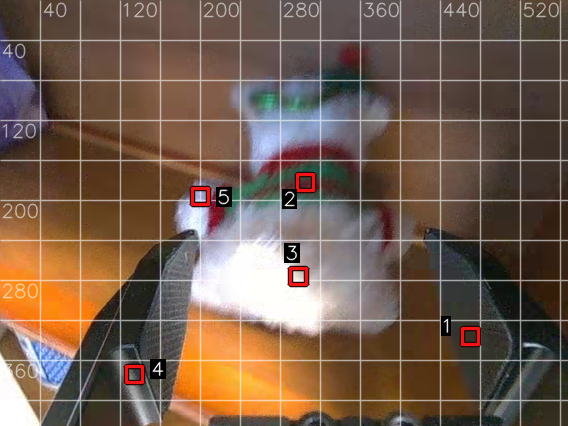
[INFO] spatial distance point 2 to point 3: 1.7 inches
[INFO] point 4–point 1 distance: 2.7 inches
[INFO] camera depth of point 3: 5.6 inches
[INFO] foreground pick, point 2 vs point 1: Point 1
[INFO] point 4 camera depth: 2.8 inches
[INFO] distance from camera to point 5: 7.7 inches
